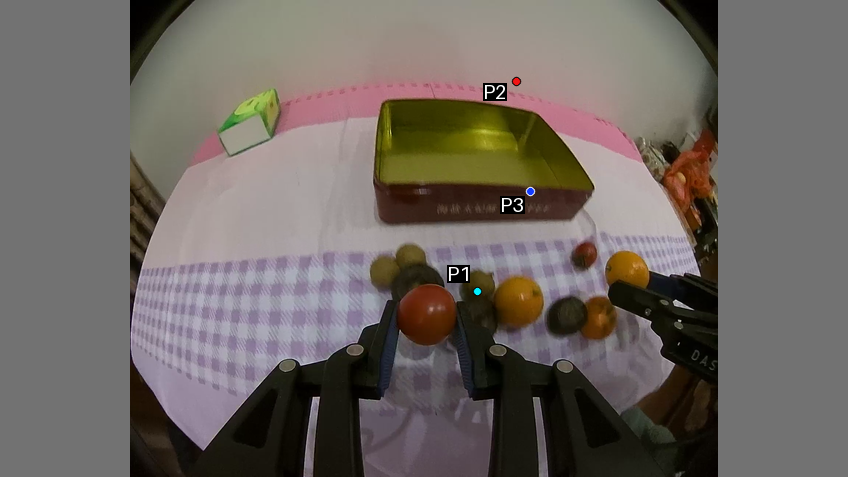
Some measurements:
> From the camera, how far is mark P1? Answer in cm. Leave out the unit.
16.6
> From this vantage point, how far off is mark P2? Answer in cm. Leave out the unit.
39.3
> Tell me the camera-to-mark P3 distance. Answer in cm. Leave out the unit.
18.6
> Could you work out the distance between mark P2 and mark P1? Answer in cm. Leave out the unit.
51.2
